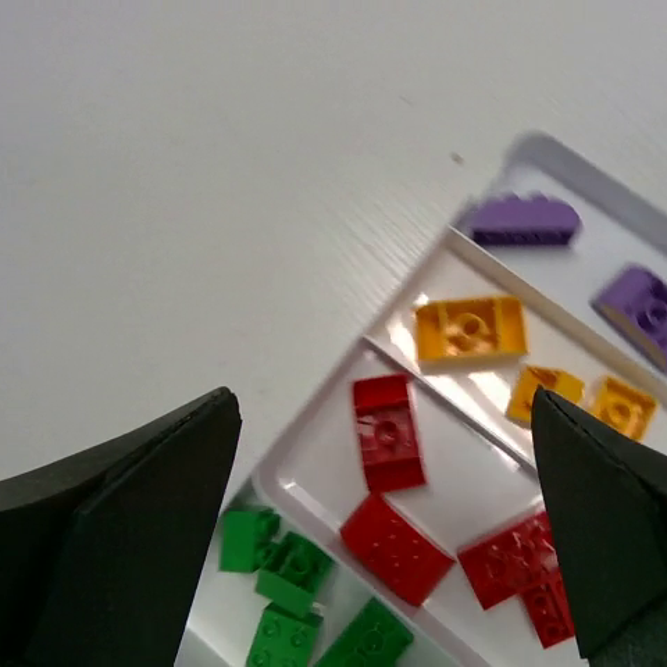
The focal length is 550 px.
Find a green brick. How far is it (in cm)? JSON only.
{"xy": [248, 528], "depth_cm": 29.4}
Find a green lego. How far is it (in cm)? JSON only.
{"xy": [291, 577], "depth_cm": 29.4}
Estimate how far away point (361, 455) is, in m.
0.285
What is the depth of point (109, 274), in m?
0.361
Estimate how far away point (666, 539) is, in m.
0.075
